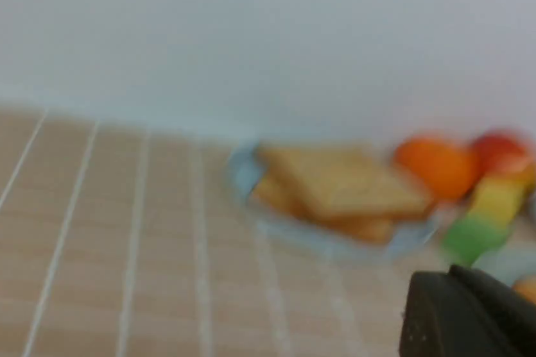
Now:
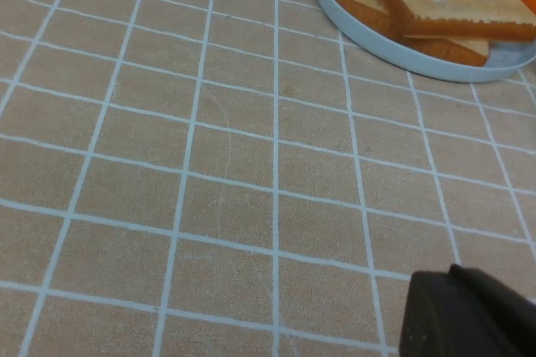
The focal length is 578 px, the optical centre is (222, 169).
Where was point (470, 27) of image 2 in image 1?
[373, 210]
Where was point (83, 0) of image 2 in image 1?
[21, 214]
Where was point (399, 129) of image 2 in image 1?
[322, 312]
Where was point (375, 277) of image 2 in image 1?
out of view
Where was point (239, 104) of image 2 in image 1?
[170, 302]
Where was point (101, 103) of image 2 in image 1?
[37, 316]
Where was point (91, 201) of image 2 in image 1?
out of view
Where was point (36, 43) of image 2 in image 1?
out of view
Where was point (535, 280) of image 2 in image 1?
out of view
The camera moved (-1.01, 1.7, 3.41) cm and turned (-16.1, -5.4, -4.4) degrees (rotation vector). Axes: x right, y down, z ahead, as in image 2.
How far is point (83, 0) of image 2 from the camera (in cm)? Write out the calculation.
Match in image 1: (21, 214)
Lens distortion: small
Without the rotation = (21, 214) rotated by (16.1, 5.4, 4.4) degrees = (80, 37)
Shift in y = 37 - 0 = 37 px
Pixels from centre = 37 - 169 = -132 px
Depth = (focal length * move down - pixels from centre * move ahead) / shift = (578 * 1.7 - (-132) * 3.41) / 37 = (982.6 - (-450.12)) / 37 = 1432.72 / 37 = 38.7 cm
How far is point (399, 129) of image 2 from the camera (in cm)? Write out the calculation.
Match in image 1: (322, 312)
Lens distortion: small
Without the rotation = (322, 312) rotated by (16.1, 5.4, 4.4) degrees = (370, 157)
Shift in x = 370 - 399 = -29 px
Pixels from centre = 370 - 222 = 148 px
Depth = (focal length * move right - pixels from centre * move ahead) / shift = (578 * (-1.01) - 148 * 3.41) / (-29) = (-583.78 - 504.68) / (-29) = -1088.46 / (-29) = 37.5 cm
